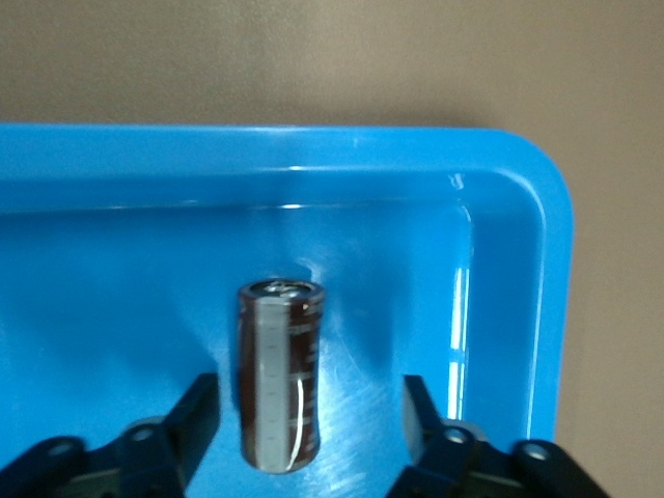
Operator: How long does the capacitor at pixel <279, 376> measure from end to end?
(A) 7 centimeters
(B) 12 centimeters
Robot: A
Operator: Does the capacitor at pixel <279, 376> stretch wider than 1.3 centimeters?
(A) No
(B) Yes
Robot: B
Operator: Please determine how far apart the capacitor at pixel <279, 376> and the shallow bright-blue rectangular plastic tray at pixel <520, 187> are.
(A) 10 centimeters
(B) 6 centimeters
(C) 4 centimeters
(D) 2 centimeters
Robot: A
